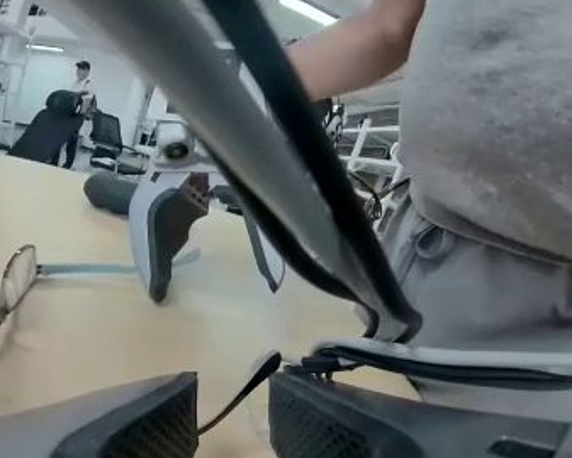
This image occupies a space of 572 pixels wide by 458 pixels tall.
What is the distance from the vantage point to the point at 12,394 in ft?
0.218

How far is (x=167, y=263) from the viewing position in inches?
8.40

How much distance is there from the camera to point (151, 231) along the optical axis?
0.660 feet

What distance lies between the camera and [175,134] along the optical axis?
7.27 inches
